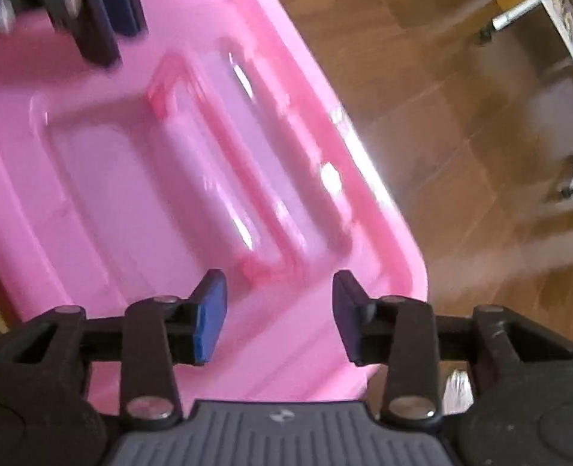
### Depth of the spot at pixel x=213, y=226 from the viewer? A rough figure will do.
From the lens, the spot at pixel x=213, y=226 is about 17 cm away.

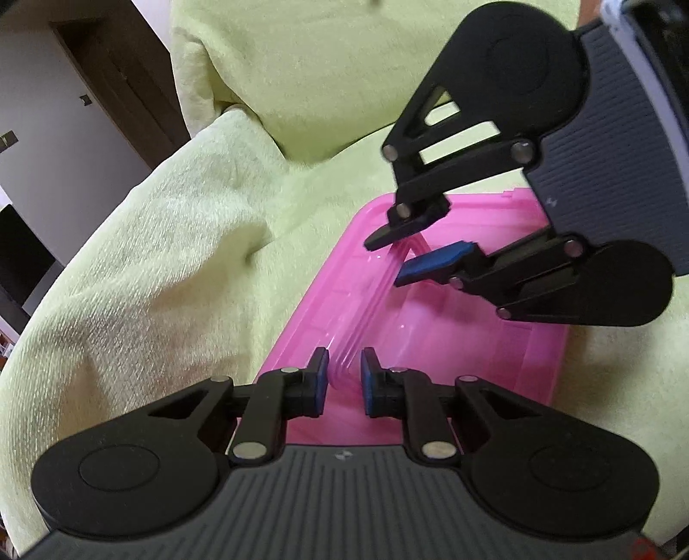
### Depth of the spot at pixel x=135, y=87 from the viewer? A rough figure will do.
From the lens, the spot at pixel x=135, y=87 is about 187 cm away.

